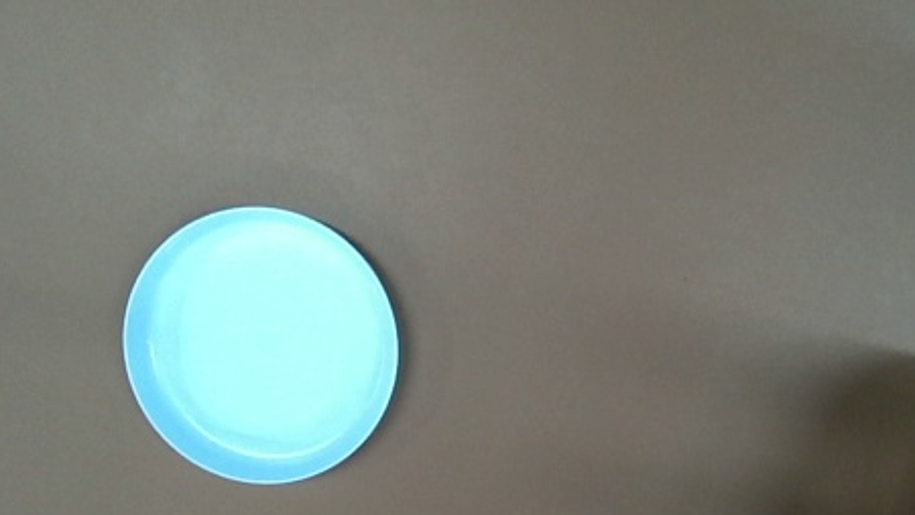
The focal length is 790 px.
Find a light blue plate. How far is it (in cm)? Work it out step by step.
Location: (263, 342)
Endpoints: (261, 208), (261, 483)
Size in the image = 483 - 208 = 275 px
Real size ~ 18.6 cm
Depth = focal length * real size / size in the image = 790 * 18.6 / 275 = 53.4 cm
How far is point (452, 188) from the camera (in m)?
0.521
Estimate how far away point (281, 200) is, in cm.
52.6
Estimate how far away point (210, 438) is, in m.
0.548
